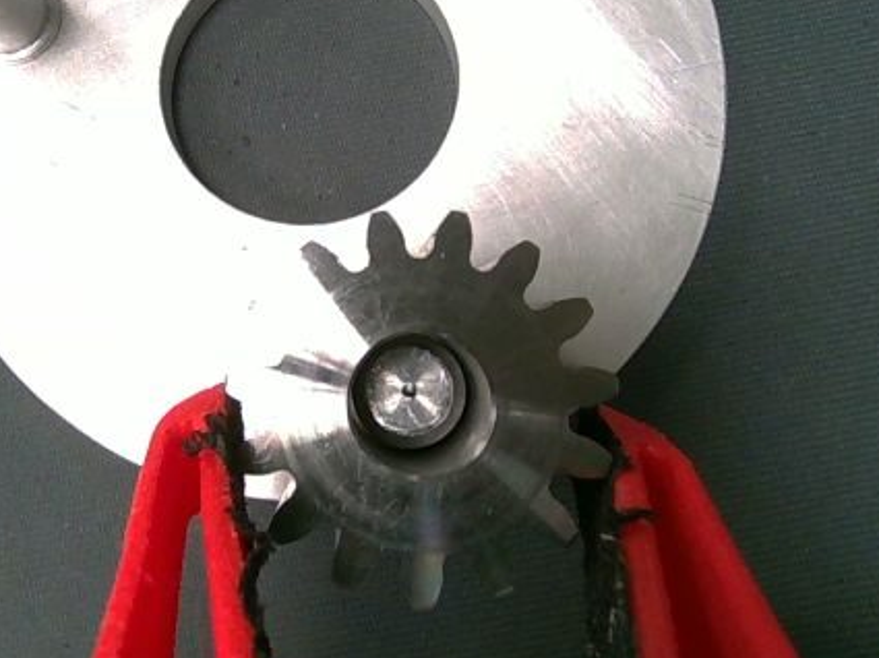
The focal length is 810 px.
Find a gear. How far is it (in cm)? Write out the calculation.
Location: (431, 439)
Opposite edges: (276, 368), (606, 454)
Size in pixels = sqrt((606 - 276)^2 + (454 - 368)^2) = 341 px
Real size: about 3.5 cm
Distance = focal length * real size / size in pixels = 810 * 3.5 / 341 = 8.3 cm
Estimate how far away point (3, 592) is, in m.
0.13
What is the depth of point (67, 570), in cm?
12.8
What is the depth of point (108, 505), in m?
0.13
